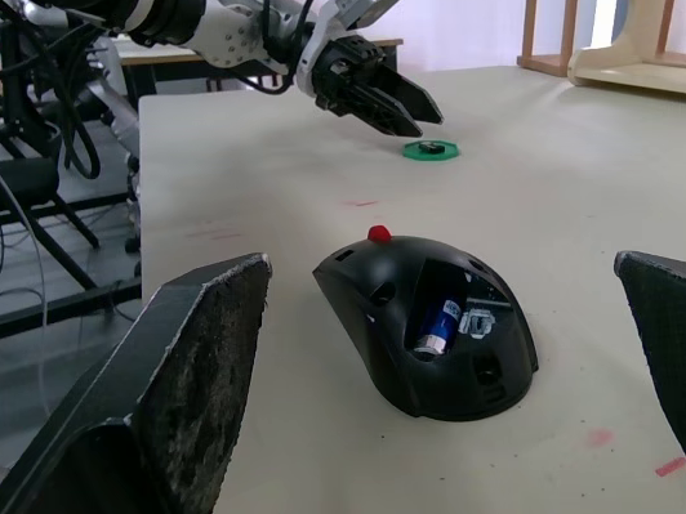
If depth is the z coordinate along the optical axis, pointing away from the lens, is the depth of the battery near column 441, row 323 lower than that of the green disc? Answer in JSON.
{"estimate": "yes"}

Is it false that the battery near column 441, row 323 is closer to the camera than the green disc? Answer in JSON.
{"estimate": "no"}

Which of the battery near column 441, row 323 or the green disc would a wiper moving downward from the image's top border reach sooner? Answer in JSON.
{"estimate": "the green disc"}

